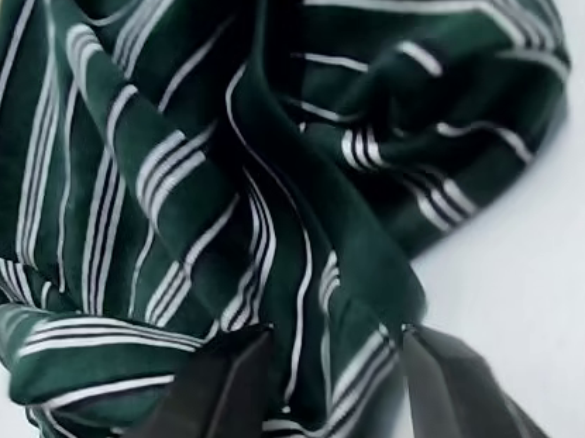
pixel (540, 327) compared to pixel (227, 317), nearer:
Pixel (540, 327).
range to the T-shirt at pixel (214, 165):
120 mm.
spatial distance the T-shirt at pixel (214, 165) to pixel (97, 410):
68 mm.
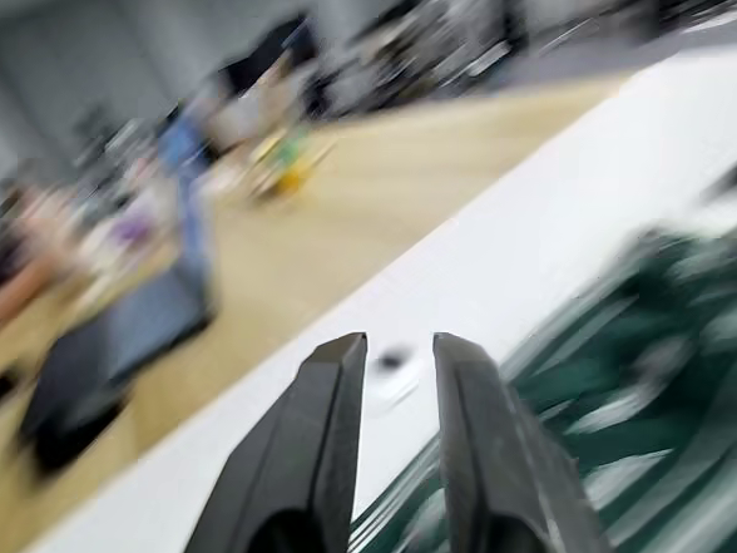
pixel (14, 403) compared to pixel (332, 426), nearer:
Pixel (332, 426).
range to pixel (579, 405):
185 mm.
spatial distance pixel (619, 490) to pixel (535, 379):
69 mm.
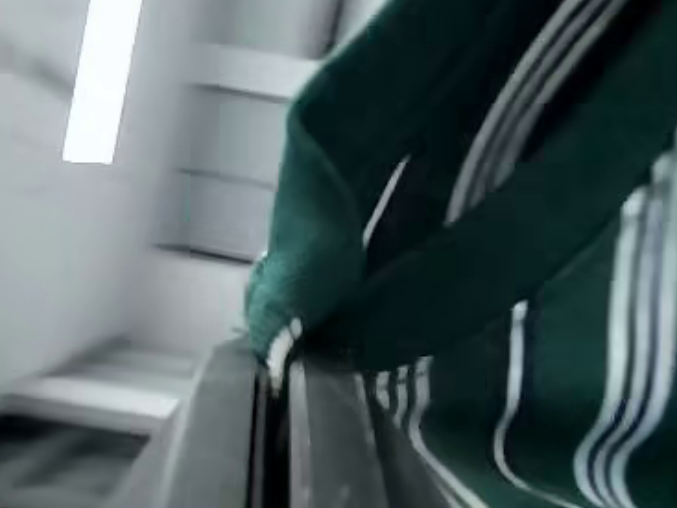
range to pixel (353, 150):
105 mm.
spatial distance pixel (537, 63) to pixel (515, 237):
34 mm.
